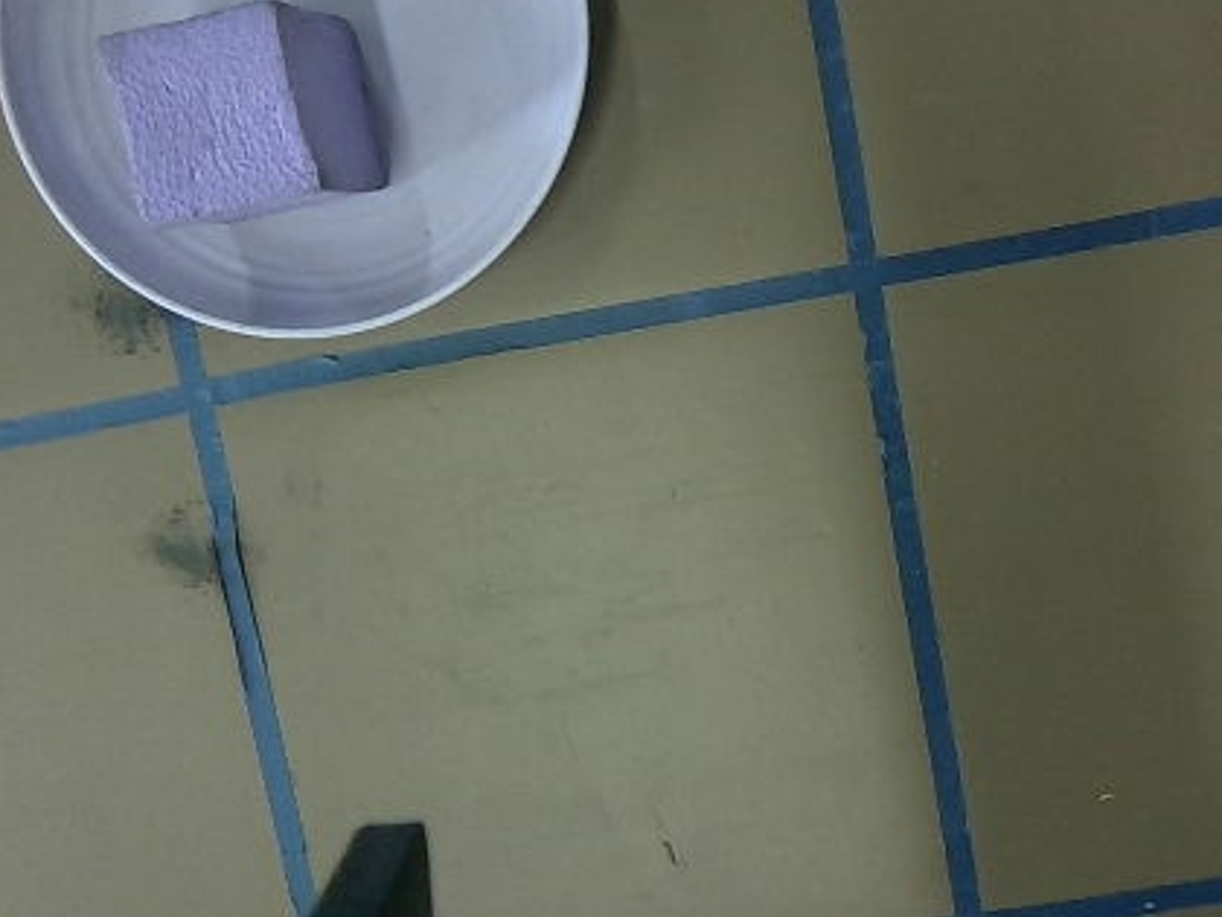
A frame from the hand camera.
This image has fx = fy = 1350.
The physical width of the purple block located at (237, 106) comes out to 79 mm.
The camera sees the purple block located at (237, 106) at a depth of 400 mm.
